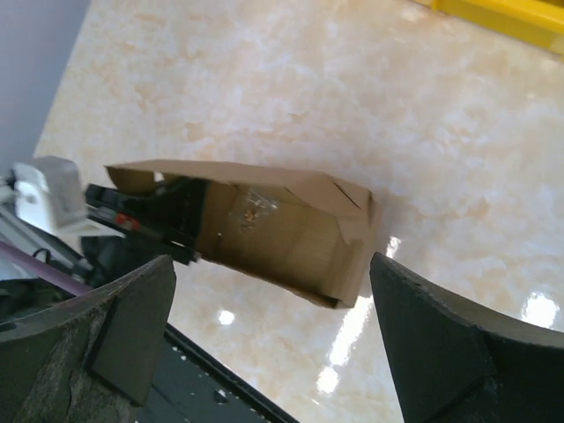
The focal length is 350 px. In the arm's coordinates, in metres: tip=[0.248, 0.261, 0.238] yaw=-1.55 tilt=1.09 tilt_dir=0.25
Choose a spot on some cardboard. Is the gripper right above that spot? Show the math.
Cardboard: at (312, 246)
Where the gripper would land: (356, 268)
Offset right in the image: about -0.055 m
Offset up in the image: about 0.024 m
Image right, in the arm's axes = (cos(yaw), sin(yaw)) = (cos(-1.55), sin(-1.55)) = (0.021, -1.000)
Image up, in the arm's axes = (-sin(yaw), cos(yaw)) = (1.000, 0.021)
Move = offset right * image right + offset up * image up = -0.055 * (0.021, -1.000) + 0.024 * (1.000, 0.021) = (0.023, 0.056) m
Goal = tip + move = (0.248, 0.261) + (0.023, 0.056) = (0.271, 0.317) m
Distance to move = sqrt(0.023^2 + 0.056^2) = 0.061 m
Lined up (within 0.02 m)? 0.061 >= 0.02, so no
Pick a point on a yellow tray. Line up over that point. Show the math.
Yellow tray: at (533, 21)
Where the gripper would land: (356, 268)
Offset right in the image: about 0.149 m
Offset up in the image: about 0.189 m
Image right, in the arm's axes = (cos(yaw), sin(yaw)) = (cos(-1.55), sin(-1.55)) = (0.021, -1.000)
Image up, in the arm's axes = (-sin(yaw), cos(yaw)) = (1.000, 0.021)
Move = offset right * image right + offset up * image up = 0.149 * (0.021, -1.000) + 0.189 * (1.000, 0.021) = (0.192, -0.145) m
Goal = tip + move = (0.248, 0.261) + (0.192, -0.145) = (0.440, 0.116) m
Distance to move = sqrt(0.192^2 + (-0.145)^2) = 0.241 m
Lined up before the move (within 0.02 m)? 0.241 >= 0.02, so no
